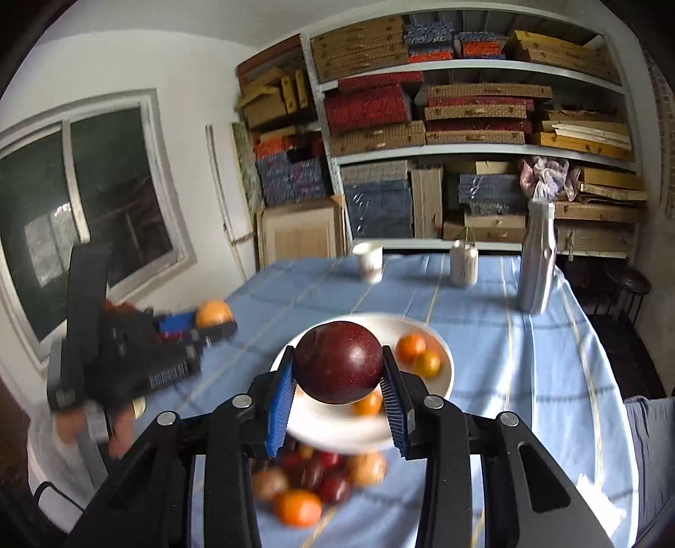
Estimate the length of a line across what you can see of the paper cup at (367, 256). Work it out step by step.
True size: about 9.9 cm
Edges: (367, 242), (367, 282)
Size in pixels = 282 - 242 = 40 px
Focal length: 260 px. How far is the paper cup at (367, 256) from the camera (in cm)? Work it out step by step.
Depth = focal length * true size / size in pixels = 260 * 9.9 / 40 = 64.3 cm
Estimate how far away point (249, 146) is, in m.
1.580
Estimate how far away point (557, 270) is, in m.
0.449
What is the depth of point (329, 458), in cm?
23.8
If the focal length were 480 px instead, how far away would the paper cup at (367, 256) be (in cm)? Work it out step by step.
Depth = focal length * true size / size in pixels = 480 * 9.9 / 40 = 118.8 cm
